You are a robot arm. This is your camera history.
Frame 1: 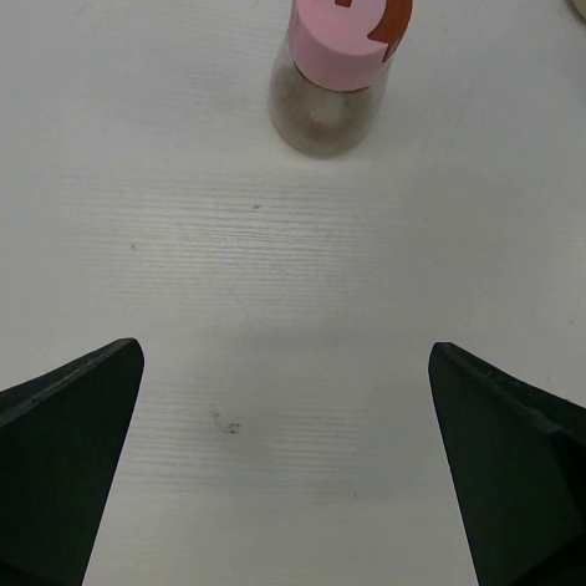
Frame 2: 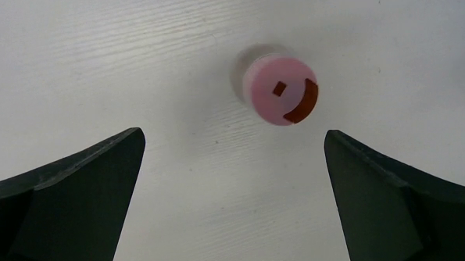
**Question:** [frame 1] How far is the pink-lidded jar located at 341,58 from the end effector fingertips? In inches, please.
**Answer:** Around 4.6 in

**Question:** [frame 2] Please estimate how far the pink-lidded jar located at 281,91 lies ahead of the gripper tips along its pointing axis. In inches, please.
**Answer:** Around 1.9 in

